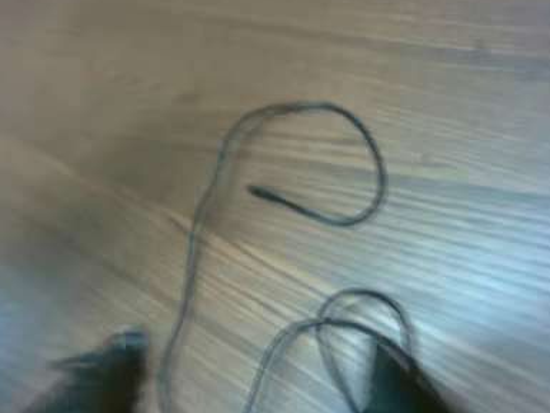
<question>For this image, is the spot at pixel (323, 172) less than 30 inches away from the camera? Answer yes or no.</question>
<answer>yes</answer>
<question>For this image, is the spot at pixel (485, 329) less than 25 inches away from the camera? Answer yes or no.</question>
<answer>yes</answer>
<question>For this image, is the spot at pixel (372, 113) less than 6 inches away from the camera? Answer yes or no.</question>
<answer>no</answer>
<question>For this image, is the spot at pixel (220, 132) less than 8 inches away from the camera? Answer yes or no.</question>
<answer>no</answer>
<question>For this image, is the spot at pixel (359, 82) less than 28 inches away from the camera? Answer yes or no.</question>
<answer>yes</answer>
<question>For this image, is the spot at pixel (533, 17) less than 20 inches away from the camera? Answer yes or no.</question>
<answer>yes</answer>
